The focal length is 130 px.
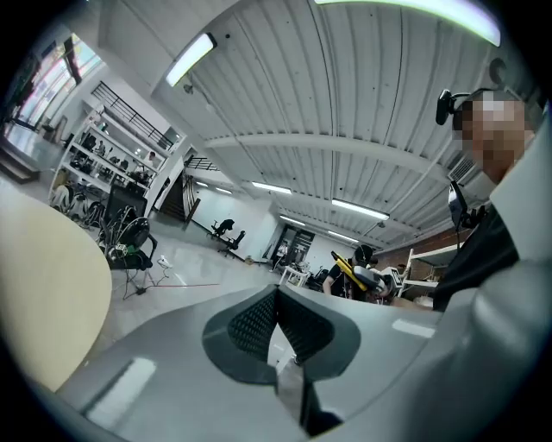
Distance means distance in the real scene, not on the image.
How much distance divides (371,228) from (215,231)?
5.976 m

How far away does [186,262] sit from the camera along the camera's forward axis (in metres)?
2.418

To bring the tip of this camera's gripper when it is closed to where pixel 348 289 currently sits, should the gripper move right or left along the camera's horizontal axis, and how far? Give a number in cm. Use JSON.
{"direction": "right", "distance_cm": 19.8}

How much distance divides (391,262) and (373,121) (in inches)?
178.91

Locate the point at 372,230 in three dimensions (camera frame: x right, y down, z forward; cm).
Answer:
(334.0, 35.4, 384.9)

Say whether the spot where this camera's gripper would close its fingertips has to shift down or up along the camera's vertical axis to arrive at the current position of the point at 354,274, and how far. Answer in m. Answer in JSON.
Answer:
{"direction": "down", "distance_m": 0.080}

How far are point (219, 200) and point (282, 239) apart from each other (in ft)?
11.670

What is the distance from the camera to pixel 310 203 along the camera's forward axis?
12.589 feet

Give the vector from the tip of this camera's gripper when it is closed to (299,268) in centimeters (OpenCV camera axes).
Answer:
(71.3, 133.6, 346.5)

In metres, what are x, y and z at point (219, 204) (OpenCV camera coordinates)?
(-2.659, -0.796, 5.986)

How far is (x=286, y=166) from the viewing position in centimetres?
280.3

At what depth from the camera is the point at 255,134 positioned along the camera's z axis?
2.210 metres

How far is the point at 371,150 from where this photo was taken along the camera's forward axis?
1.345 m

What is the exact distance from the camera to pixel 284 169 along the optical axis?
9.756 feet

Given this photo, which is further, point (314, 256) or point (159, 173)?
point (314, 256)

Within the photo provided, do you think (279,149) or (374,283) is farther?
(279,149)

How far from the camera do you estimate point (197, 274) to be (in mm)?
2211

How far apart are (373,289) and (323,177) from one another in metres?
2.691

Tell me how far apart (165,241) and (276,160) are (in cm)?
334.6

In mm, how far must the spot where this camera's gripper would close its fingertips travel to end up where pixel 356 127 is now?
2007

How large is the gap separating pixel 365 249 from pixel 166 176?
4.042 metres

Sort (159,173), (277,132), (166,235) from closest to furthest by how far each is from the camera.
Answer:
1. (277,132)
2. (159,173)
3. (166,235)

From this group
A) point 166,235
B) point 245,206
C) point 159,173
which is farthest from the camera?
point 245,206

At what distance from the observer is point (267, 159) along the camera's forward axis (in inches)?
112.20

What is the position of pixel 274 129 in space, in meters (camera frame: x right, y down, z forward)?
(0.002, -1.540, 1.926)

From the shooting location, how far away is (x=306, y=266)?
12.074 ft

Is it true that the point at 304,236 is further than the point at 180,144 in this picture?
Yes
